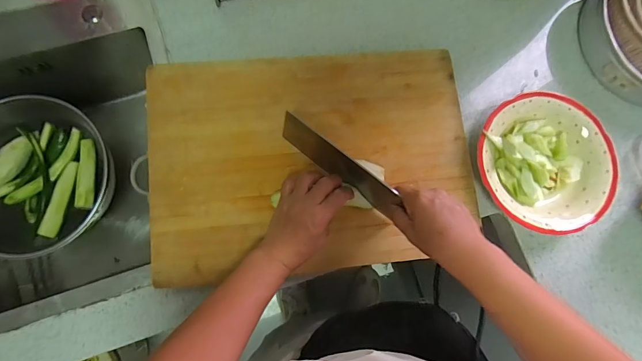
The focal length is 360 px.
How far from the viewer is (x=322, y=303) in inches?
49.62

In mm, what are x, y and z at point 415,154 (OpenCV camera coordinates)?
(139, -39, 534)

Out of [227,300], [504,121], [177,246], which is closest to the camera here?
[227,300]

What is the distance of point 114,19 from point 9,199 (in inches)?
13.42

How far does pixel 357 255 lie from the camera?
1.689 ft

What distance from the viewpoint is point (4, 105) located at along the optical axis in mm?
598

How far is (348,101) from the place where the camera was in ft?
1.735

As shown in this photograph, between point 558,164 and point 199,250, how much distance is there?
542mm

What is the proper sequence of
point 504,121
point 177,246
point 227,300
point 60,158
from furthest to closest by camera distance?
point 60,158
point 504,121
point 177,246
point 227,300

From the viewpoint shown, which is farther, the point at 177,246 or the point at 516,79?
the point at 516,79

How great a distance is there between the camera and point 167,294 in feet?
1.617

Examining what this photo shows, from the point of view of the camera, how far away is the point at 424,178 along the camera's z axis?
0.530 m

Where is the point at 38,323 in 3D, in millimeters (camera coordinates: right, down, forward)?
(-367, 186, 475)

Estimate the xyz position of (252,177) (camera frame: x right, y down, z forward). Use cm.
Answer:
(-9.6, -0.5, 51.0)

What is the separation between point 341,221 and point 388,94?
0.660ft

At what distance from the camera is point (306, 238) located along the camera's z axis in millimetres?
440

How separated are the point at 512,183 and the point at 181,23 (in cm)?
55.5

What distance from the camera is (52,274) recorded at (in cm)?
79.2

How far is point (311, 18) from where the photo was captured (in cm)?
57.7

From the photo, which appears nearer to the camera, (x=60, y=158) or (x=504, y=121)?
(x=504, y=121)

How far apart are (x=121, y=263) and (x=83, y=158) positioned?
20.9 centimetres

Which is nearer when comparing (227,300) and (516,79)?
(227,300)

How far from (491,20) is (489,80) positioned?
0.110 m
